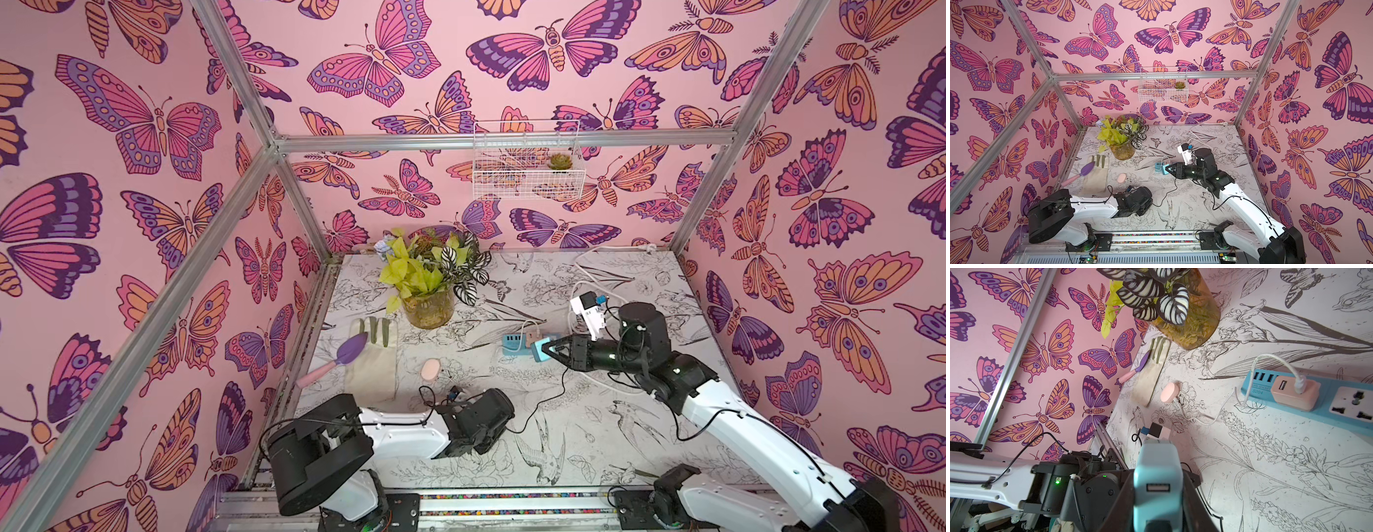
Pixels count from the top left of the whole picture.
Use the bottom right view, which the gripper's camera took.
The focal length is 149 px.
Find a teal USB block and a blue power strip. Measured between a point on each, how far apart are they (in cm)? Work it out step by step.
Teal USB block: pixel (1157, 464), depth ≈ 7.8 cm
Blue power strip: pixel (1325, 414), depth ≈ 18.8 cm
Offset in the image plane ≈ 21.2 cm
Depth offset = 18.8 - 7.8 = 11.0 cm
Distance = √(offset in the image plane² + depth offset²) = √(21.2² + 11.0²) = 23.9 cm
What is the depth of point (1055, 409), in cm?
65.2
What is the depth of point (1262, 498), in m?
0.23
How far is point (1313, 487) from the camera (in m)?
0.20
